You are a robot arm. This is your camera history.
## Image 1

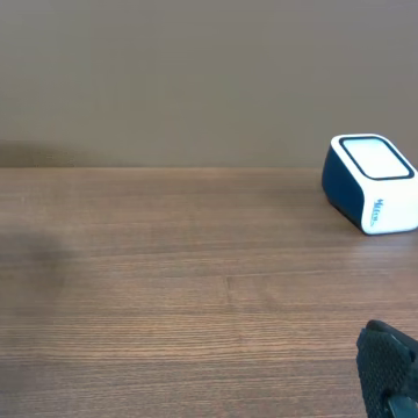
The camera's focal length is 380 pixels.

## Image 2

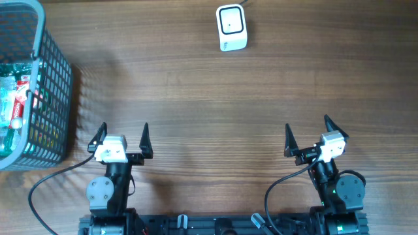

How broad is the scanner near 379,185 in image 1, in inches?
4.1 inches
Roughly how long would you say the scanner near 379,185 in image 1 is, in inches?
5.9 inches
